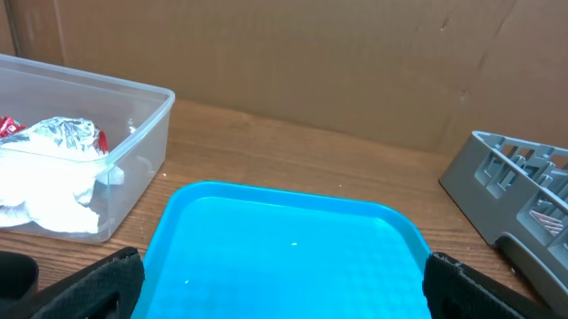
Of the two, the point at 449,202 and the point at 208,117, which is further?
the point at 208,117

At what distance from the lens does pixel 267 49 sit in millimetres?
552

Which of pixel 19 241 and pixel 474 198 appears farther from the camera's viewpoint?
pixel 474 198

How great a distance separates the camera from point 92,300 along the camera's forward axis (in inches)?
2.81

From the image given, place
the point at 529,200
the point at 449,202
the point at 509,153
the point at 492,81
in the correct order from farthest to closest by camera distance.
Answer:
the point at 492,81
the point at 509,153
the point at 449,202
the point at 529,200

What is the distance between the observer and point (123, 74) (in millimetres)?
587

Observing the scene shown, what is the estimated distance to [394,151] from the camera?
606 mm

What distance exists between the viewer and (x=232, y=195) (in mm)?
369

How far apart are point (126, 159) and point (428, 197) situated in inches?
17.37

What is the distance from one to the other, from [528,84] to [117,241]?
0.726 m

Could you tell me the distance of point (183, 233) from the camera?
308mm

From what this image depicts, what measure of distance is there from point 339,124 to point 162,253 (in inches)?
17.55

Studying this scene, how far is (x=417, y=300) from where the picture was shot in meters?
0.297

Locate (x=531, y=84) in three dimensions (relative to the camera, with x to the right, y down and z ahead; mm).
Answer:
(477, -145, 563)

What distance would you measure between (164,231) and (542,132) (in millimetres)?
746

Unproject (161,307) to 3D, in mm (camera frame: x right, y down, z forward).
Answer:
(-99, 120, 238)

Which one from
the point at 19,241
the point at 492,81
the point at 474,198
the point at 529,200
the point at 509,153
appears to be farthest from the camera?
the point at 492,81

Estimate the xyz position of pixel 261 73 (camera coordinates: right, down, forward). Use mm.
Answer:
(-44, -167, 575)

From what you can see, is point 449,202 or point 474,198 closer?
point 474,198

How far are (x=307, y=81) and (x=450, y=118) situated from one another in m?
0.306

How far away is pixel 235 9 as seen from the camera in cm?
51.9

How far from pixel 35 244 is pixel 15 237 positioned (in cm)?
2.0

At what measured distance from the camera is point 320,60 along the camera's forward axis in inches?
21.96
